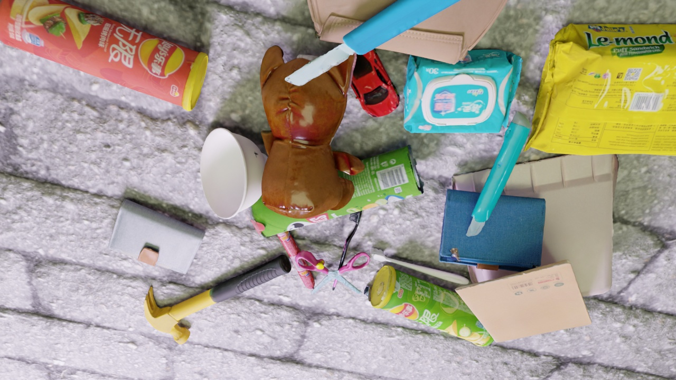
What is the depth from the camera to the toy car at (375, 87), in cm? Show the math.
Edges: (357, 55), (388, 114)
Actual size across the line of sight ≈ 8.1 cm
Size in pixels = sqrt((388 - 357)^2 + (114 - 55)^2) = 67 px
Focal length ≈ 480 px
Depth = focal length * actual size / size in pixels = 480 * 8.1 / 67 = 58.0 cm
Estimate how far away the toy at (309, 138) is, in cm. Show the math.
Edges: (303, 58), (306, 218)
Actual size across the line of sight ≈ 19.0 cm
Size in pixels = sqrt((306 - 303)^2 + (218 - 58)^2) = 160 px
Depth = focal length * actual size / size in pixels = 480 * 19.0 / 160 = 57.0 cm
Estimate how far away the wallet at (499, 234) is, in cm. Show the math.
Edges: (442, 227), (543, 237)
Actual size across the line of sight ≈ 14.0 cm
Size in pixels = sqrt((543 - 442)^2 + (237 - 227)^2) = 101 px
Depth = focal length * actual size / size in pixels = 480 * 14.0 / 101 = 66.5 cm
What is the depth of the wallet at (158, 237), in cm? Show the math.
Edges: (114, 222), (195, 255)
Actual size across the line of sight ≈ 13.6 cm
Size in pixels = sqrt((195 - 114)^2 + (255 - 222)^2) = 87 px
Depth = focal length * actual size / size in pixels = 480 * 13.6 / 87 = 75.0 cm
